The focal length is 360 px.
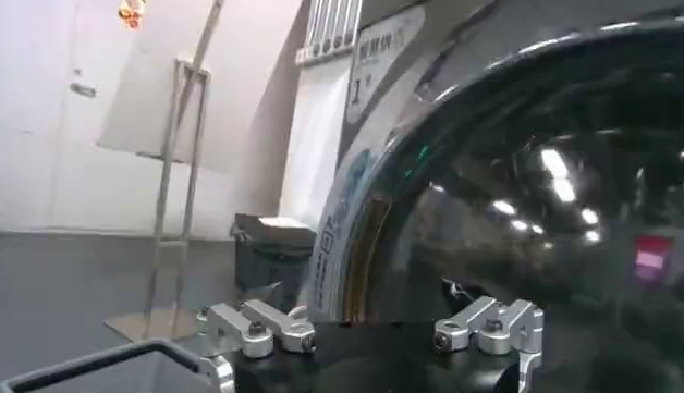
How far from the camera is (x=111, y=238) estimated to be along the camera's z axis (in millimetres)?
2709

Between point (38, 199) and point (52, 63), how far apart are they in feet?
3.25

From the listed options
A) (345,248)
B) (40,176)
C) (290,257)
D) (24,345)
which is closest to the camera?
(345,248)

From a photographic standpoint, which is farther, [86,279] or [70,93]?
[70,93]

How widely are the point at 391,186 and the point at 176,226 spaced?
3.02 m

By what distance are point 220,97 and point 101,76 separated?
196.0 cm

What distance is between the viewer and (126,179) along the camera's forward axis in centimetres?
288.3

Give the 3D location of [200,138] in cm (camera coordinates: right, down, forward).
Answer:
(-56.8, -23.1, 143.4)

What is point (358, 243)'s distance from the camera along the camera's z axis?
1.193 ft

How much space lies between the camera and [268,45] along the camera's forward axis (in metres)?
1.56

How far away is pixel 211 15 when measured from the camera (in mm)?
1327

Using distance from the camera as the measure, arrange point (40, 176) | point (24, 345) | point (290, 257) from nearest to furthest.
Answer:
point (24, 345) → point (290, 257) → point (40, 176)

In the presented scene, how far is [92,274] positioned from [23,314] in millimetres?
560

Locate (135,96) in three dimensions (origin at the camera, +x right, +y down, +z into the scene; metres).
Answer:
(-0.705, -0.341, 1.216)

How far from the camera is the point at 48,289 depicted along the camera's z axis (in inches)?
62.15

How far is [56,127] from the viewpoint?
261.8 centimetres

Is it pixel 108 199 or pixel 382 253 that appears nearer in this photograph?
pixel 382 253

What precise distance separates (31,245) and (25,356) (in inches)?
61.26

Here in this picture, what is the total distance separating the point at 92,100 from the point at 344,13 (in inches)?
84.98

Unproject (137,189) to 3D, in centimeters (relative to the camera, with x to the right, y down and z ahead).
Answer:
(-168.5, -5.2, 292.9)

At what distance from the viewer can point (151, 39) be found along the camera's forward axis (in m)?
1.20

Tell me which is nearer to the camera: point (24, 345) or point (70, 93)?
point (24, 345)

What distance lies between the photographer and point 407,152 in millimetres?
333
